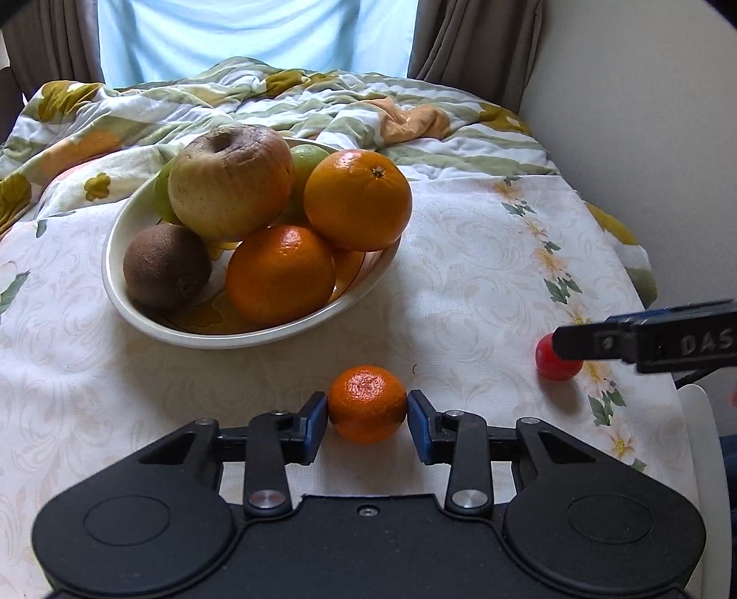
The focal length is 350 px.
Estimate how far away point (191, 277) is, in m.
0.163
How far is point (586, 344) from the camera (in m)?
0.131
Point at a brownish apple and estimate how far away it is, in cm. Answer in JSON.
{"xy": [231, 180], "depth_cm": 14.2}
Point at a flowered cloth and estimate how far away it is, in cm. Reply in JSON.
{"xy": [461, 277], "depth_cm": 22.7}
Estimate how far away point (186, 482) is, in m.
0.061
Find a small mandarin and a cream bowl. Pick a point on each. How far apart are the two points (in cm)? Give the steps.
Small mandarin: pixel (367, 403), depth ≈ 13.5 cm
Cream bowl: pixel (138, 318), depth ≈ 14.2 cm
Offset across the image ≈ 11.8 cm
Depth offset = 14.2 − 13.5 = 0.7 cm
Total distance = √(offset across the image² + depth offset²) = √(11.8² + 0.7²) = 11.8 cm
